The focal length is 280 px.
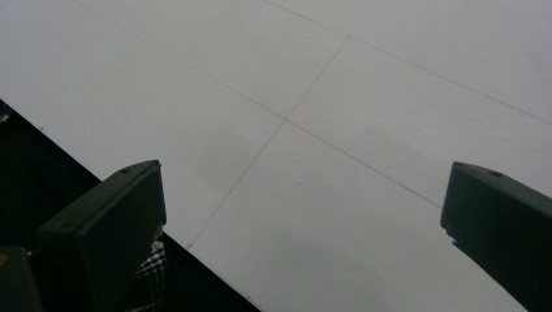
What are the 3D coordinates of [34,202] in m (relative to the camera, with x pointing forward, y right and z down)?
(0.218, -0.187, 0.036)

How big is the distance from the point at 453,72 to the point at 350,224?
0.465ft

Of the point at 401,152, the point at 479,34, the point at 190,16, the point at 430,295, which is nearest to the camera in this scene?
the point at 430,295

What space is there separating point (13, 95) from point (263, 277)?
25.1cm

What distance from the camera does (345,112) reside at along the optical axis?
204 millimetres

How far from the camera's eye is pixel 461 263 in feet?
0.53

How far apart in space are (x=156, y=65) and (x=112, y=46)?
5.1 cm

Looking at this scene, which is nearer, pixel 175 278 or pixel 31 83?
pixel 175 278

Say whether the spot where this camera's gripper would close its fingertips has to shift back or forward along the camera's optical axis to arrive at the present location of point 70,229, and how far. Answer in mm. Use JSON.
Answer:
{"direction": "back", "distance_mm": 57}

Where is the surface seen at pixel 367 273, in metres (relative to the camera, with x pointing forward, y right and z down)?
(0.163, 0.053, 0.068)

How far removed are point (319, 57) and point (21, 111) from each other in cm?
24.3

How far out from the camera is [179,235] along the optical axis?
7.04 inches

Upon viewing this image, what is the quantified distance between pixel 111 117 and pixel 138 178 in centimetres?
16.9

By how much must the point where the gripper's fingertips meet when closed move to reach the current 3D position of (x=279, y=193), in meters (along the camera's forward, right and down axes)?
(0.072, -0.006, 0.018)

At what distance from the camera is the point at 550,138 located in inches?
7.32

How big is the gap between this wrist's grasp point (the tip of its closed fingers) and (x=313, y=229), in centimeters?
7.5

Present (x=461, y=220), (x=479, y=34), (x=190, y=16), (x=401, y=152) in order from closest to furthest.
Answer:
(x=461, y=220) < (x=401, y=152) < (x=479, y=34) < (x=190, y=16)

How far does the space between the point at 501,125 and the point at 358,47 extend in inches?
4.54

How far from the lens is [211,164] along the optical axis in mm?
196

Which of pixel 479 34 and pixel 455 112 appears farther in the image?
pixel 479 34

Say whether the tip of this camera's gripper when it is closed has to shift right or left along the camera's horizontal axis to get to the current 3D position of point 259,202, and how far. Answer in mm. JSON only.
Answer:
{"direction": "left", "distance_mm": 19}

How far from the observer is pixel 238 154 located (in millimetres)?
197

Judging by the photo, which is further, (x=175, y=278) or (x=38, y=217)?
(x=38, y=217)

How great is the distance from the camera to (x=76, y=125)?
0.22 m

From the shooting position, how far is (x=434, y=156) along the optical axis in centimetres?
18.7

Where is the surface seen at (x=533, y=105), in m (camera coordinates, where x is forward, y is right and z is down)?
(0.196, 0.179, -0.035)

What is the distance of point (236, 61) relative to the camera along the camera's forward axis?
0.752 ft
